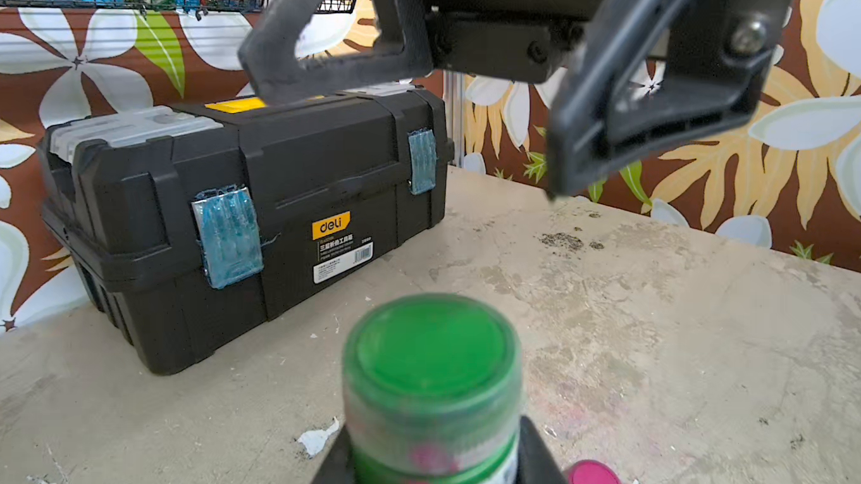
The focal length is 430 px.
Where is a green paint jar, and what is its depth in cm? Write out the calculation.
Position in the image: (431, 362)
Edge pixels: (349, 431), (517, 431)
Apparent span = 517 - 349 = 168 px
Actual span ≈ 2.8 cm
Distance from the camera = focal length × actual span / apparent span = 430 × 2.8 / 168 = 7.2 cm
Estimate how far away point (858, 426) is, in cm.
32.2
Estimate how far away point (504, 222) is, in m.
0.634
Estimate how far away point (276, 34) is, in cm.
11.3
